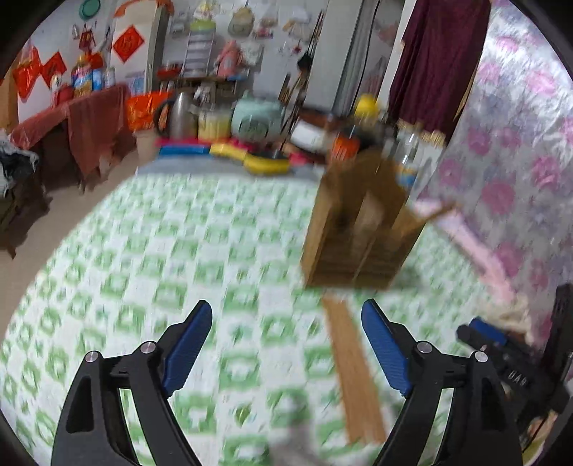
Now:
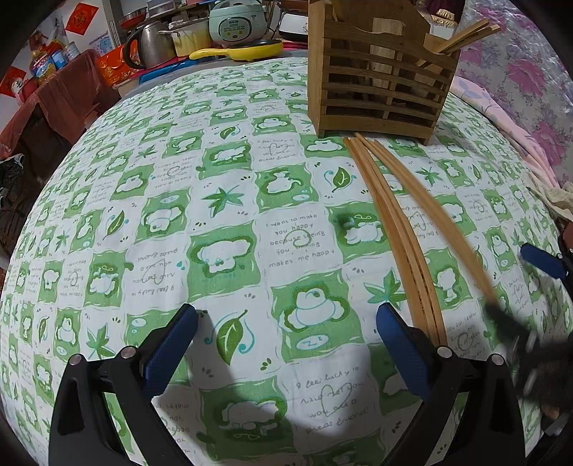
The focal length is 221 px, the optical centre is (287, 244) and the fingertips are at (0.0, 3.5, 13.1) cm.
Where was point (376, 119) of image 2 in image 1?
[349, 278]
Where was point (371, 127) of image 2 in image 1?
[344, 283]
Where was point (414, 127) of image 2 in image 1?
[376, 280]
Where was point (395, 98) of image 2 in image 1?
[366, 263]
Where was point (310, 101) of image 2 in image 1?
[304, 256]
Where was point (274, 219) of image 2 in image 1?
[270, 353]
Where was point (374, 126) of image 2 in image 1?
[346, 282]
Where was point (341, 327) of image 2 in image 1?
[301, 414]
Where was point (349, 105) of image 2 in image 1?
[330, 269]
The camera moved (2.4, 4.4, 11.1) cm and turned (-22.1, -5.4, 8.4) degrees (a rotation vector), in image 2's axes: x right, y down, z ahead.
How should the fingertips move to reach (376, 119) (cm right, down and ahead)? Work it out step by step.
Match in image 1: (349, 278)
Lens distortion: too large to triangulate
Depth by eye ~ 18.0 cm
Right of the camera ~ 8.8 cm
Down from the camera ~ -12.4 cm
From the fingertips = (right, down, depth) - fingertips = (8.8, -12.4, 18.0) - (0.0, 3.5, 13.1) = (8.8, -15.9, 4.9) cm
If I closed now, would that point be between the fingertips? no
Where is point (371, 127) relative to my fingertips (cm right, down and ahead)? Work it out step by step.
Match in image 1: (344, 283)
Lens distortion: too large to triangulate
Depth by eye ~ 18.9 cm
Right of the camera ~ 8.4 cm
Down from the camera ~ -11.8 cm
From the fingertips = (right, down, depth) - fingertips = (8.4, -11.8, 18.9) - (0.0, 3.5, 13.1) = (8.4, -15.3, 5.8) cm
If I closed now, would that point be between the fingertips? no
